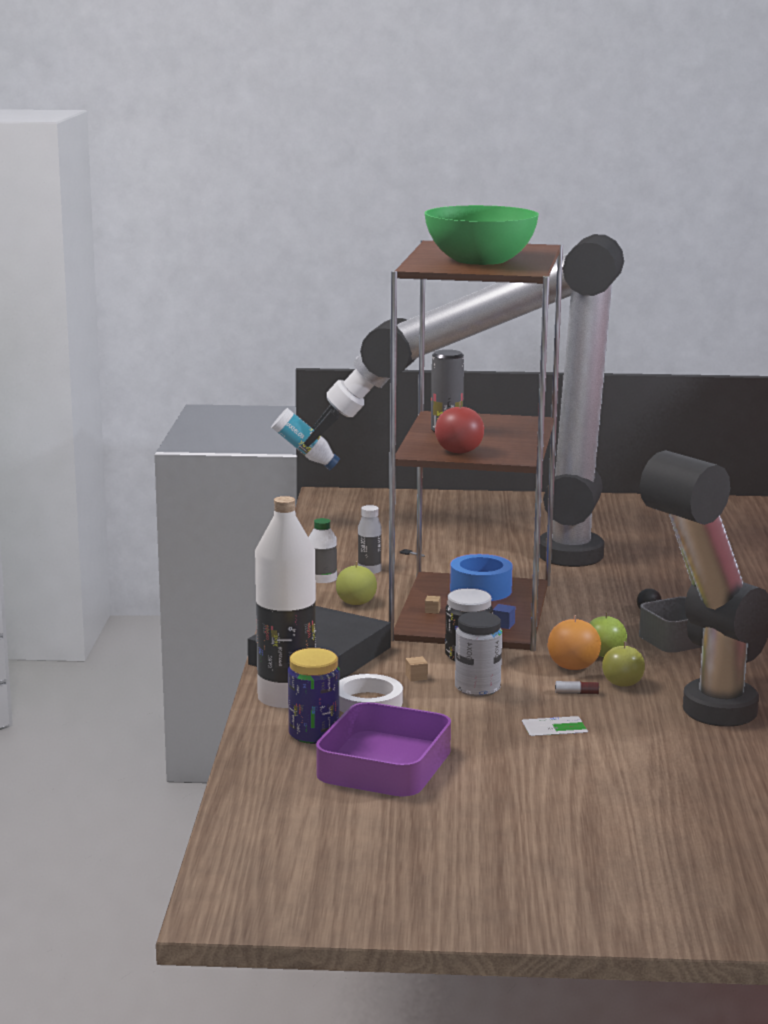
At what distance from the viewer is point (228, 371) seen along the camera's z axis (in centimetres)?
497.6

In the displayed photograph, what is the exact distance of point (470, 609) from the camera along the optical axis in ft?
8.784

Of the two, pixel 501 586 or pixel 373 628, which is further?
pixel 501 586

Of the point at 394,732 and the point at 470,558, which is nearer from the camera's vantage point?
the point at 394,732

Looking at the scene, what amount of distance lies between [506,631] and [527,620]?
2.46 inches

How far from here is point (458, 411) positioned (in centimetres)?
270.9

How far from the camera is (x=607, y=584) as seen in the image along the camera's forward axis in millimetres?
3054

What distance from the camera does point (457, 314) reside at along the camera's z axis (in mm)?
3100

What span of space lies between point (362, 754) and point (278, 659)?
0.714 ft

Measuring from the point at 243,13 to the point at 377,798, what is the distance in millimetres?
2980

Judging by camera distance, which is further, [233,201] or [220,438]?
[233,201]

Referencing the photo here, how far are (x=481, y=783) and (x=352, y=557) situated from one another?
0.929m

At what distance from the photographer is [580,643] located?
8.684ft

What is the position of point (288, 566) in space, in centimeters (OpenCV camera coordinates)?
(-13.8, 7.9, 247.8)

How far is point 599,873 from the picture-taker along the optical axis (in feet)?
6.868

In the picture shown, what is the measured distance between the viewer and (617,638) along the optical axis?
2.708m

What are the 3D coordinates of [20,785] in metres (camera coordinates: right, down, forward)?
(-0.878, 0.661, 4.141)
